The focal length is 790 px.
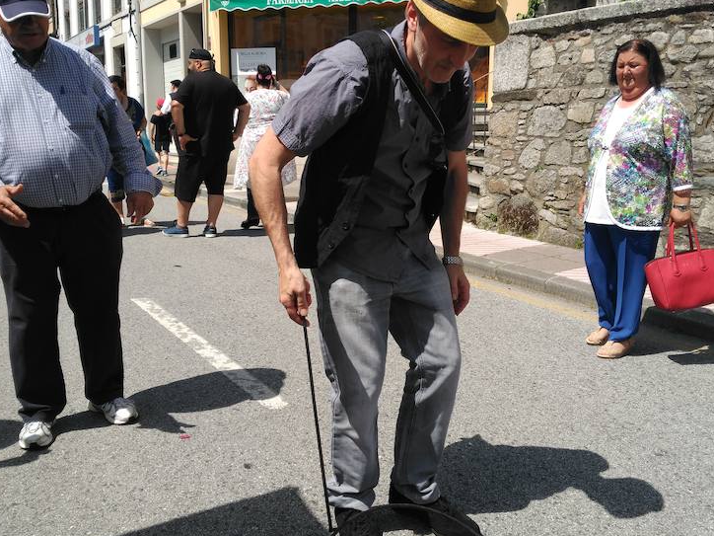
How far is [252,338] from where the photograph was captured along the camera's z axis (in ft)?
17.2

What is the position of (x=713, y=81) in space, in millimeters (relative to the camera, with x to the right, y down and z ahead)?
(2972, -1554, 6492)

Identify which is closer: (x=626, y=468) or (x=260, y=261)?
(x=626, y=468)

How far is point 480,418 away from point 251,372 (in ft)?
4.55

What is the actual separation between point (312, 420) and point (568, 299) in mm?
3184

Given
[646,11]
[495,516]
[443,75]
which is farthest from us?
[646,11]

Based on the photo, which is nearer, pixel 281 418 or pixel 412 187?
pixel 412 187

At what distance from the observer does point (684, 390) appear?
4263 mm

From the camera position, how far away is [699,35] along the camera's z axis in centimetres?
661

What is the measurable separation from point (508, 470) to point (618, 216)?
7.00 feet

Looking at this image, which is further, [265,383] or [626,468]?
[265,383]

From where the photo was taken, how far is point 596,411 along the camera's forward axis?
155 inches

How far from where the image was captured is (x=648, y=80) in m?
4.69

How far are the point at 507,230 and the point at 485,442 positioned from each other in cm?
559

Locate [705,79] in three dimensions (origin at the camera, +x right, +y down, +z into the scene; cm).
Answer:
(294, -159, 656)

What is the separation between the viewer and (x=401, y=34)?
250 cm

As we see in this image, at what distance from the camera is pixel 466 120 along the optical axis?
2.71 metres

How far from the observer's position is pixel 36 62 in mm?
3386

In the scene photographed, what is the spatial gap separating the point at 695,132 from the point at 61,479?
5.68m

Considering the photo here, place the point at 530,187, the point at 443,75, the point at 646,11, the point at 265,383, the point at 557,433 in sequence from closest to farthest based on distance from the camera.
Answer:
the point at 443,75, the point at 557,433, the point at 265,383, the point at 646,11, the point at 530,187

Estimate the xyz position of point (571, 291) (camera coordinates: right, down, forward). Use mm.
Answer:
(1715, 189, 6280)

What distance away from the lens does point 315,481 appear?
126 inches

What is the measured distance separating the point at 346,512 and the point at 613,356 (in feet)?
8.76
